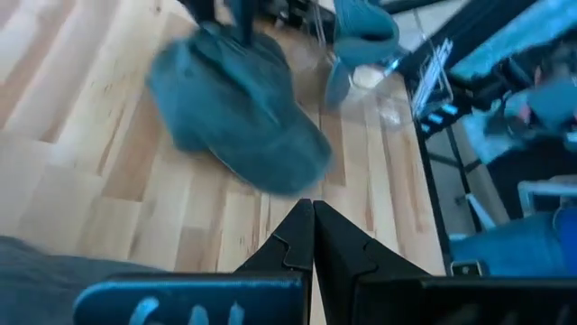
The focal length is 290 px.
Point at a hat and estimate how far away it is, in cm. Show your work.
Location: (221, 79)
Opposite edges: (195, 31), (276, 193)
Size in pixels = sqrt((276 - 195)**2 + (193 - 31)**2) = 181 px
Physical size ~ 21.5 cm
Distance from the camera = focal length * physical size / size in pixels = 290 * 21.5 / 181 = 34.4 cm
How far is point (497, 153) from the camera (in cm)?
213.9
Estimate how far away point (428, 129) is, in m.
0.813
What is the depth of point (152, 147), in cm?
33.2
